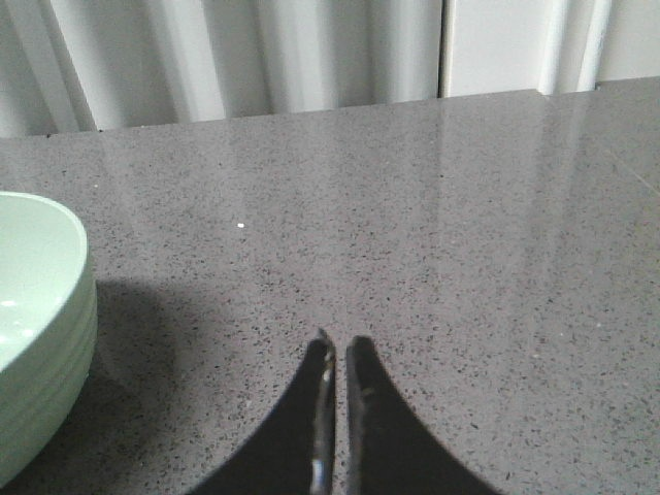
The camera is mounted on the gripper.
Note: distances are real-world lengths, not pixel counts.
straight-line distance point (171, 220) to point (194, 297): 11.3 cm
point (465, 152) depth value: 50.4 cm
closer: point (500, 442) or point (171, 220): point (500, 442)
